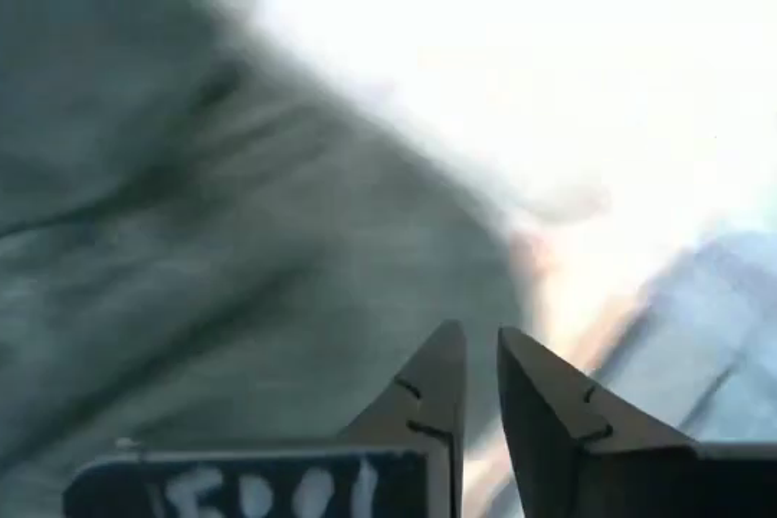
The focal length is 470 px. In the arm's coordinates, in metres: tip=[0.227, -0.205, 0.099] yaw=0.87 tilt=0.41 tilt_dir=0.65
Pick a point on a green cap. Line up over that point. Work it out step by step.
Green cap: pixel (196, 259)
Going straight down, the gripper lands at: (376, 217)
Error right in the picture ≈ -0.070 m
Error up in the picture ≈ -0.009 m
Picture right, in the arm's axes = (cos(yaw), sin(yaw)) = (cos(0.87), sin(0.87)) = (0.645, 0.764)
Picture up, in the arm's axes = (-sin(yaw), cos(yaw)) = (-0.764, 0.645)
Move = error right × picture right + error up × picture up = -0.070 × (0.645, 0.764) + (-0.009) × (-0.764, 0.645) = (-0.038, -0.059) m
Goal = tip + move = (0.227, -0.205) + (-0.038, -0.059) = (0.189, -0.264) m
Length of the move = √((-0.038)² + (-0.059)²) = 0.070 m
Lined up before the move (within 0.02 m)? 0.070 ≥ 0.02, so no
